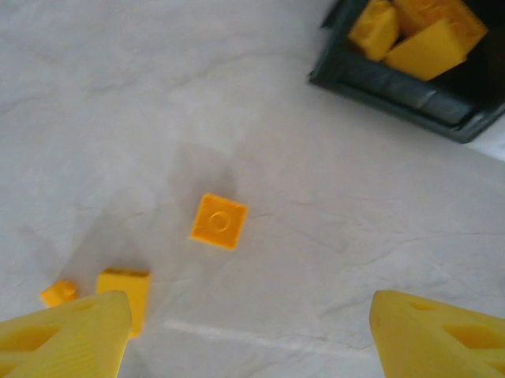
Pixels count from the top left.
Prompt: Moving the center of a region of interest from the yellow tile located at <61, 293> over to the yellow brick located at <430, 53>, is the horizontal move to the right or left?
Response: Right

Prompt: If I'm looking into the lens and want the yellow brick located at <430, 53> moved next to the yellow lego located at <219, 220>, do I move it to my right or left?
Response: Right

Prompt: Moving the center of a region of interest from the yellow lego located at <219, 220> over to the yellow tile located at <61, 293>, is the horizontal move to the left or right?
Response: Left

